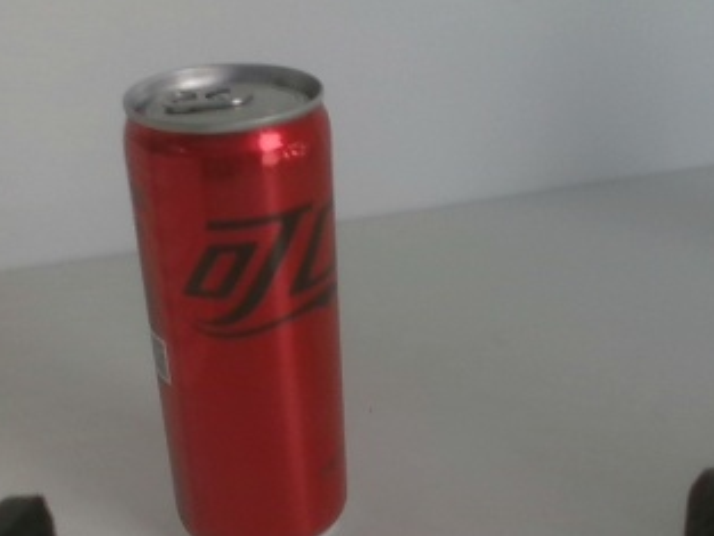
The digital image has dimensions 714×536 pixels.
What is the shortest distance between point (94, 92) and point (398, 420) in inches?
8.85

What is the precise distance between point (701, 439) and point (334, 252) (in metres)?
0.168

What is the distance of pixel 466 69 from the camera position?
1.727 ft

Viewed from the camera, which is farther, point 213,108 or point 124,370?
point 124,370

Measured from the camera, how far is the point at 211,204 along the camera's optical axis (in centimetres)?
25.6

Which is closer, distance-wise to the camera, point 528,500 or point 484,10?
point 528,500

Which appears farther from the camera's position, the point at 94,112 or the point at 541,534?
the point at 94,112

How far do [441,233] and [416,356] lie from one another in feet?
0.380

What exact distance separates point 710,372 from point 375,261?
16.9 centimetres

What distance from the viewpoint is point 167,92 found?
276 mm

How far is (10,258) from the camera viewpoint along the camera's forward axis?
0.526 m

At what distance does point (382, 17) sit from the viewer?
0.503m

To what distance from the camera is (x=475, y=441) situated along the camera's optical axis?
0.375 metres

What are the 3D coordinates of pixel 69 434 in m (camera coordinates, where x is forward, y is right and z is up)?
(0.391, -0.109, -0.063)

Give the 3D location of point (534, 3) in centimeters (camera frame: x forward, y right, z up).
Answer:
(51.5, 8.8, 13.1)

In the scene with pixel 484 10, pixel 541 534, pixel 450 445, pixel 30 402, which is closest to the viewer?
pixel 541 534

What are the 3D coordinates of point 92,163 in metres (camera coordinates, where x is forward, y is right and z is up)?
(0.511, -0.130, 0.052)

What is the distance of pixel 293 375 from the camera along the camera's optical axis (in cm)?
28.8

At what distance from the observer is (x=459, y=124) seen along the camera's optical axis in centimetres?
54.1

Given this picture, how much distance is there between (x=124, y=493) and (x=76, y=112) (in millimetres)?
212

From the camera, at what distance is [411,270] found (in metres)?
0.495

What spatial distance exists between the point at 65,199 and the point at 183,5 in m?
0.115

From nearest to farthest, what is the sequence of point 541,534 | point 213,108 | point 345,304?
point 213,108 → point 541,534 → point 345,304
